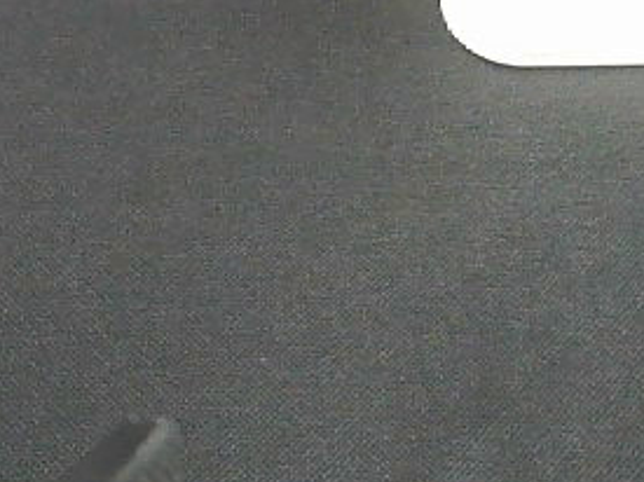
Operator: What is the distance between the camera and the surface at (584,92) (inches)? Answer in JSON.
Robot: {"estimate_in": 17.6}
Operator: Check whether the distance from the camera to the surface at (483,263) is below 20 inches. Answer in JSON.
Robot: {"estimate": true}
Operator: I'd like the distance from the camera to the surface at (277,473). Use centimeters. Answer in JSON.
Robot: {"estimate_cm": 36.6}
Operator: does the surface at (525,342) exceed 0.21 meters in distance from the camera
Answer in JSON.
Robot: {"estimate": true}
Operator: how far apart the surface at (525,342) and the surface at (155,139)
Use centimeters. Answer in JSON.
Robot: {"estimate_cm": 15.6}
